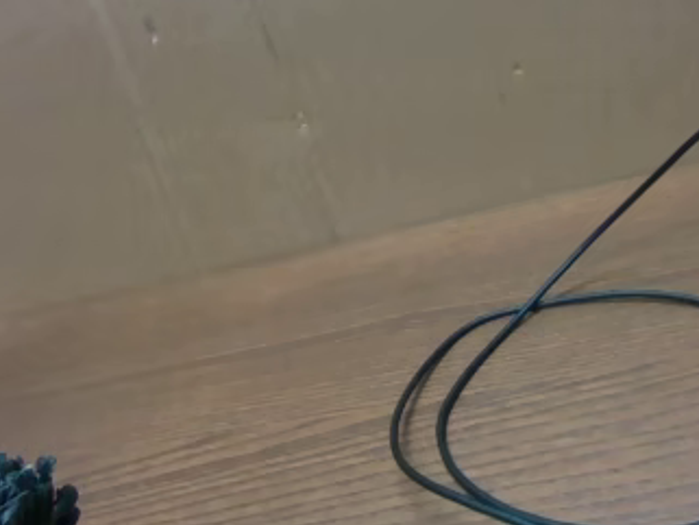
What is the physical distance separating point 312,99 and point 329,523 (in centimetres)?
37.5

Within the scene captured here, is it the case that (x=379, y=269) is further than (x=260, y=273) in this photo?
No

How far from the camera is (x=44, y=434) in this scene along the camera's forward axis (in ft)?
1.755

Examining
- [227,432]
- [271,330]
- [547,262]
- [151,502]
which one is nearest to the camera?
[151,502]

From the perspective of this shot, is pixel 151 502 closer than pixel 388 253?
Yes

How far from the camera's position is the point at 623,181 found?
58.9cm

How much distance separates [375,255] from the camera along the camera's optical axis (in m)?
0.621

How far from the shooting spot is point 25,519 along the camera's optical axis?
9.2 cm

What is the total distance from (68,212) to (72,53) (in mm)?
158

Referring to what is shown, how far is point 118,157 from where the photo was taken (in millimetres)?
675

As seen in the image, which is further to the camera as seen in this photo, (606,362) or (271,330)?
(271,330)

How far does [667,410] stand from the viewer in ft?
1.145

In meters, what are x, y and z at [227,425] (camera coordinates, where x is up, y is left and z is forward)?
(-0.105, 0.078, 0.465)

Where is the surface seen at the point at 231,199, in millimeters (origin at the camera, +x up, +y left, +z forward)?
(60, 110, 676)

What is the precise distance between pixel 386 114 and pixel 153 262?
284 millimetres

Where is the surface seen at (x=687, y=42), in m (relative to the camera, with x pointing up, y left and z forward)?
(0.175, -0.269, 0.538)

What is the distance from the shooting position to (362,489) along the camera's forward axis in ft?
1.229

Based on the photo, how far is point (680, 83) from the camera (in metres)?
0.553

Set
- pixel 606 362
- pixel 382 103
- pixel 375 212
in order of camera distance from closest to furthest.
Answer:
pixel 606 362 < pixel 382 103 < pixel 375 212

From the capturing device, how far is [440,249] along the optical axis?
1.931 feet

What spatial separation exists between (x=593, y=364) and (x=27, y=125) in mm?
551

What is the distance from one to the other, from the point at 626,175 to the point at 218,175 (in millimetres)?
367

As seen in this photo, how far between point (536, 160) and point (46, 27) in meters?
0.443
